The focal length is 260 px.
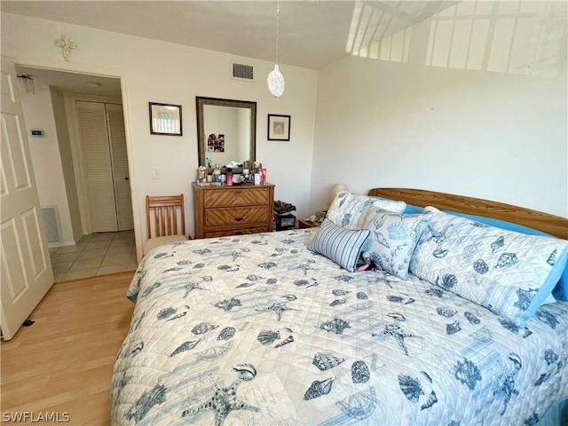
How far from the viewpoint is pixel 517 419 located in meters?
1.06

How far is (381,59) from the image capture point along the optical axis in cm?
247

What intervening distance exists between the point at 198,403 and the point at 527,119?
2142 millimetres

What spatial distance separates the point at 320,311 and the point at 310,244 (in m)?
0.82

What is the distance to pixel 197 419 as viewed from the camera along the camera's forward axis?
703mm

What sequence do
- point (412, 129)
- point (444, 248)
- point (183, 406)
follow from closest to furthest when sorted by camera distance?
point (183, 406) → point (444, 248) → point (412, 129)

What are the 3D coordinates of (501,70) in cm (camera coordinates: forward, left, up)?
(162, -135, 89)

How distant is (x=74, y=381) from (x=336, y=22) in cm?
319

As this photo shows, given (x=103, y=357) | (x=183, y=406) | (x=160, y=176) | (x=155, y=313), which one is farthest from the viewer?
(x=160, y=176)

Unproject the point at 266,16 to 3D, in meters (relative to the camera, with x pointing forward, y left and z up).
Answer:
(2.11, 0.14, 1.59)

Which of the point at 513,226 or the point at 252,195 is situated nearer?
the point at 513,226

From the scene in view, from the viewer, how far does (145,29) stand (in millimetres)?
2475

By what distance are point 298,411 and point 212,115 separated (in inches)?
121

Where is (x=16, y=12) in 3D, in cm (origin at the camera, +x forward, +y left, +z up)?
(223, 228, 171)

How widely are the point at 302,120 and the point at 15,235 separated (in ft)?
10.4

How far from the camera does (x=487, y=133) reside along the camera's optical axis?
171 cm

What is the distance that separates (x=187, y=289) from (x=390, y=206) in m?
1.54

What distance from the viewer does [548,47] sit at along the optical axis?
1430 mm

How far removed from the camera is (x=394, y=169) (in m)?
2.40

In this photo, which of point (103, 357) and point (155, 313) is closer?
point (155, 313)

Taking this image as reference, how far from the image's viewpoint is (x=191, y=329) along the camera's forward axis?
1.03m

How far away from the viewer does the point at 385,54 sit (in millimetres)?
2420
